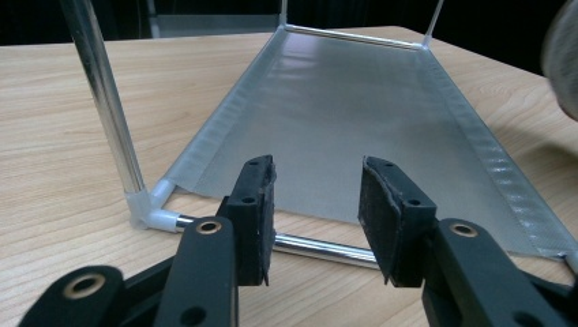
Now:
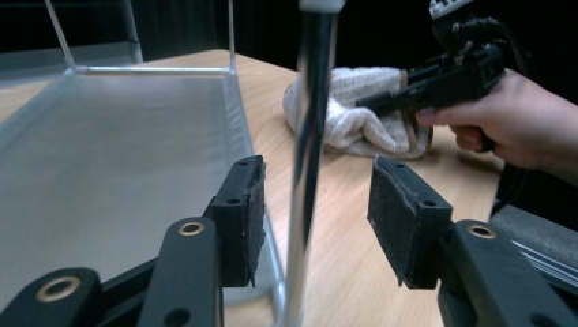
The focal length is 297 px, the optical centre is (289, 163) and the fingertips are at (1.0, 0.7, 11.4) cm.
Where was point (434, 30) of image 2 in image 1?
out of view
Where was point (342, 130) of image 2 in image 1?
out of view
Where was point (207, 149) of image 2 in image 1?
[432, 111]
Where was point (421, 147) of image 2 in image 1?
out of view
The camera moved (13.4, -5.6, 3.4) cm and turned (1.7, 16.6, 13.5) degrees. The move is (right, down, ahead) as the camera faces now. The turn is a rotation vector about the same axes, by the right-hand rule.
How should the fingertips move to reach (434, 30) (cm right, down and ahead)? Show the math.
Match in image 1: out of view, so can't triangulate
Depth by eye ≈ 26.1 cm
Right of the camera = (x - centre x) * depth / focal length = (434 - 289) * 26.1 / 297 = 12.7 cm
Down from the camera = (y - centre y) * depth / focal length = (30 - 163) * 26.1 / 297 = -11.7 cm
Offset = (right, down, depth) - fingertips = (12.7, -11.7, 26.1) - (1.0, 0.7, 11.4) = (11.7, -12.4, 14.7) cm
Is that point where the fingertips would close? no
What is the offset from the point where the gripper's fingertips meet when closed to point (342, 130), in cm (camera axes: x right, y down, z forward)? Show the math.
Match in image 1: out of view, so can't triangulate
Depth by eye ≈ 31.8 cm
Right of the camera = (x - centre x) * depth / focal length = (342 - 289) * 31.8 / 297 = 5.7 cm
Down from the camera = (y - centre y) * depth / focal length = (130 - 163) * 31.8 / 297 = -3.5 cm
Offset = (right, down, depth) - fingertips = (5.7, -3.5, 31.8) - (1.0, 0.7, 11.4) = (4.7, -4.2, 20.4) cm
Is that point where the fingertips would close? no
